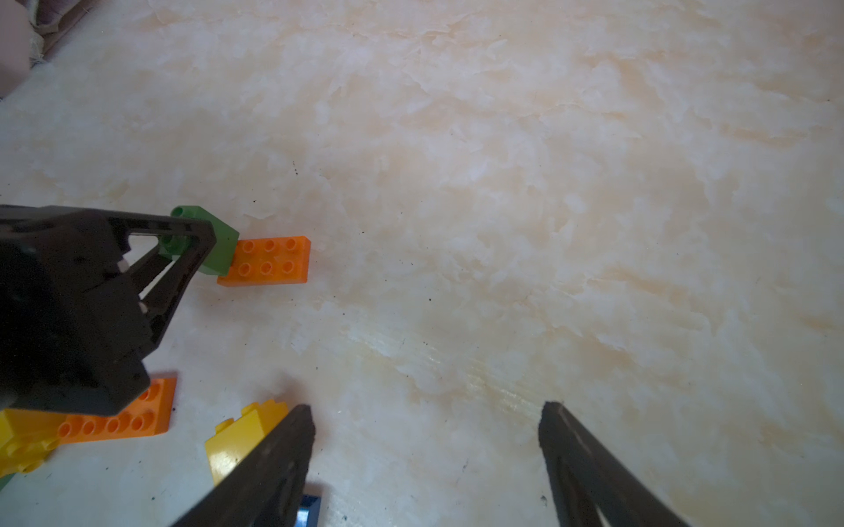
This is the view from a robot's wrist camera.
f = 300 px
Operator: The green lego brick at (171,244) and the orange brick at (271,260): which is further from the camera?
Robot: The orange brick.
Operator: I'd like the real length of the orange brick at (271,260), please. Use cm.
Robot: 5.5 cm.
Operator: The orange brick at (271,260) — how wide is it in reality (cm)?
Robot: 3.2 cm.
